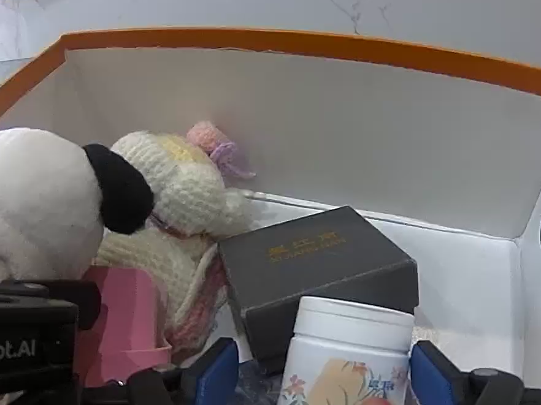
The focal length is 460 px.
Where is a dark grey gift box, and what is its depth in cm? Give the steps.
Location: (328, 253)
Edges: (234, 313), (393, 243)
Apparent size = sqrt((393 - 234)**2 + (313 - 243)**2) = 174 px
Physical size ~ 7.5 cm
Depth = focal length * physical size / apparent size = 460 * 7.5 / 174 = 19.8 cm
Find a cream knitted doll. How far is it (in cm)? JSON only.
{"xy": [195, 212], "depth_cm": 21.4}
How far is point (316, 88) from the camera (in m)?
0.224
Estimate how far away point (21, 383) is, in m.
0.075
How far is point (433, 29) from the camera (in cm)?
115.7
